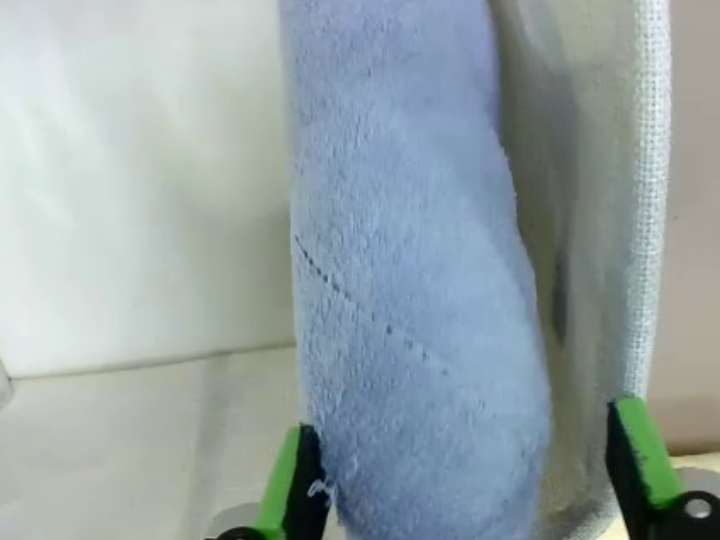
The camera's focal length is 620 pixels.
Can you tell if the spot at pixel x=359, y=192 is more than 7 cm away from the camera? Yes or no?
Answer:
yes
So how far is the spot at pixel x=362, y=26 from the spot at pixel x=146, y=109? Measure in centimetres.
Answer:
11.7
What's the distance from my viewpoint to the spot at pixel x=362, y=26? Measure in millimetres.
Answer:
162
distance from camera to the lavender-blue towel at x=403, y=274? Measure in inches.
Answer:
5.7
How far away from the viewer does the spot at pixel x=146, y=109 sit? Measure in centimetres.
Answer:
23.9
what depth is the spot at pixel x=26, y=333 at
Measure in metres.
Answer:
0.283
